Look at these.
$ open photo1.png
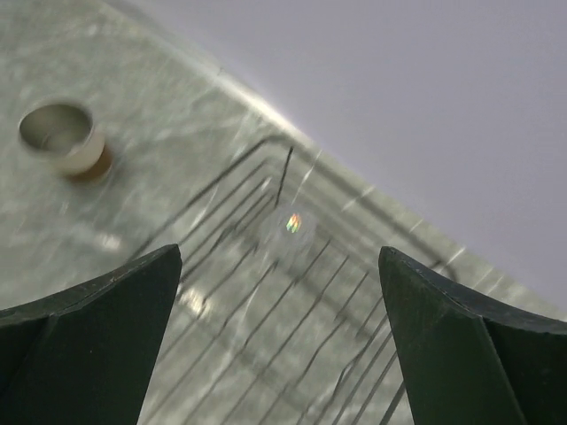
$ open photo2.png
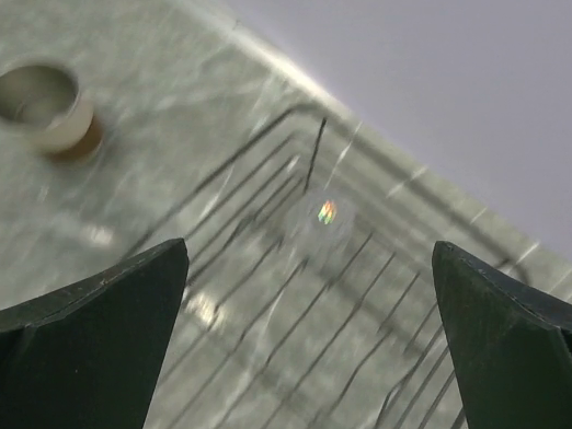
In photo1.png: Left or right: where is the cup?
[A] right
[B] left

[B] left

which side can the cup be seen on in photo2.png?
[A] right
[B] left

[B] left

